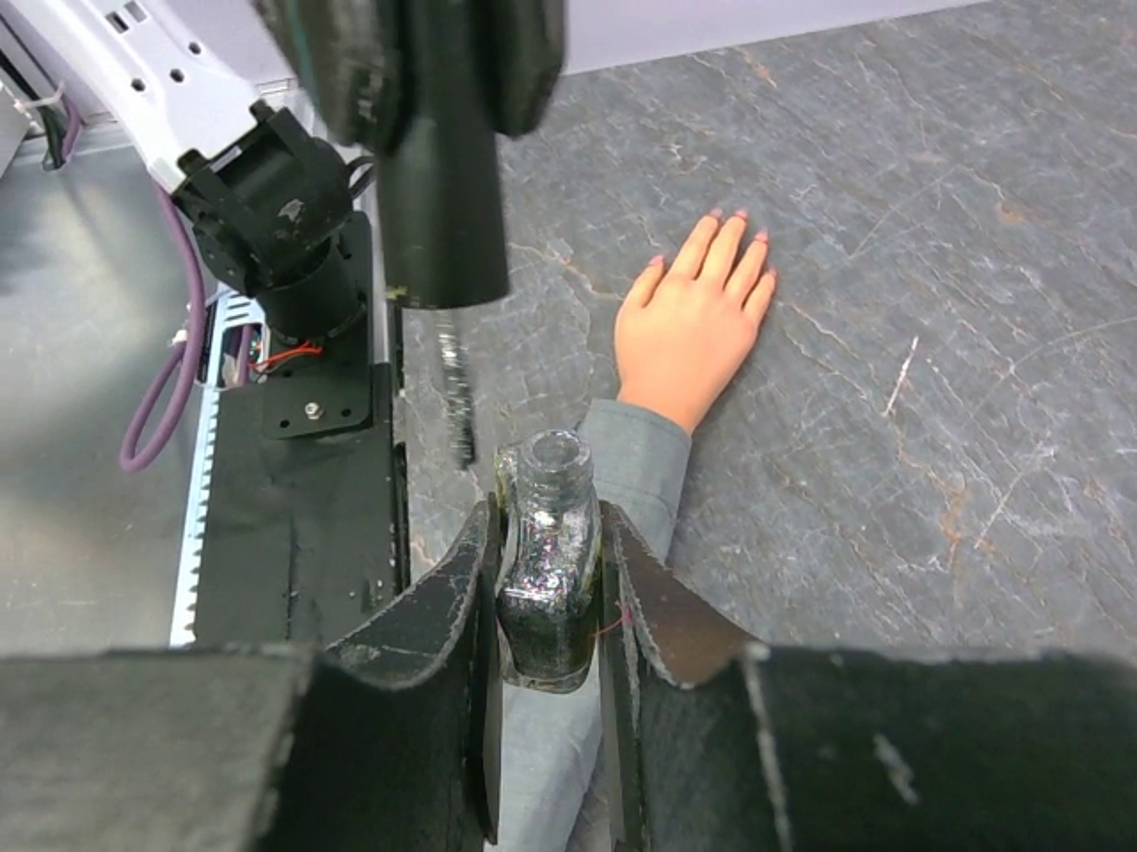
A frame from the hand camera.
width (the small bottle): 1.5 cm
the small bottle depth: 10.9 cm
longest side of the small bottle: 4.5 cm
